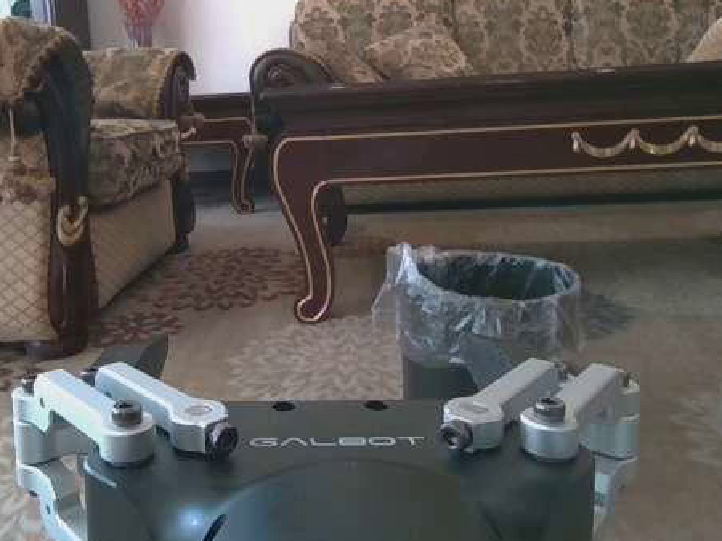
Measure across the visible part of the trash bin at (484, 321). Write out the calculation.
Physical size ~ 21.5 cm
Opposite edges: (393, 321), (580, 321)
Apparent size = 580 - 393 = 187 px
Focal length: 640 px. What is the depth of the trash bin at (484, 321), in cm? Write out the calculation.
Distance = focal length * physical size / apparent size = 640 * 21.5 / 187 = 73.6 cm
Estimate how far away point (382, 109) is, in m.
1.293
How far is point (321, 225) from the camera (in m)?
1.357
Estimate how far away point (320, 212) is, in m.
1.353
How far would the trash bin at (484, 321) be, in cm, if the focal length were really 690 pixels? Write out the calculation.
Distance = focal length * physical size / apparent size = 690 * 21.5 / 187 = 79.3 cm
